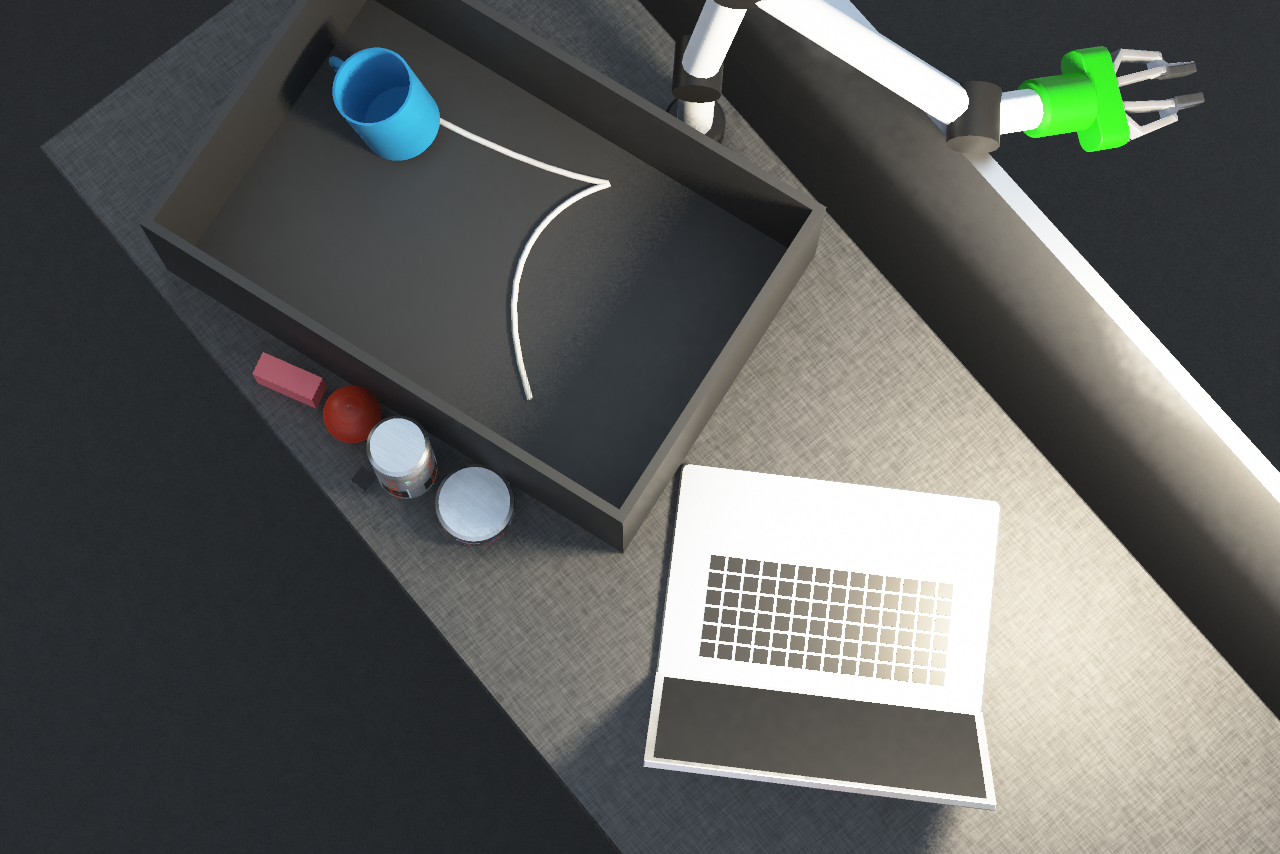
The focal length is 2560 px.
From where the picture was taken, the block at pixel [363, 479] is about 9.1 feet away.
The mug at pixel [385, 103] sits 9.4 feet from the camera.
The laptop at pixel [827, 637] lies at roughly 9.0 feet from the camera.
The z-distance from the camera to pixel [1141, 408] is 8.5 feet.
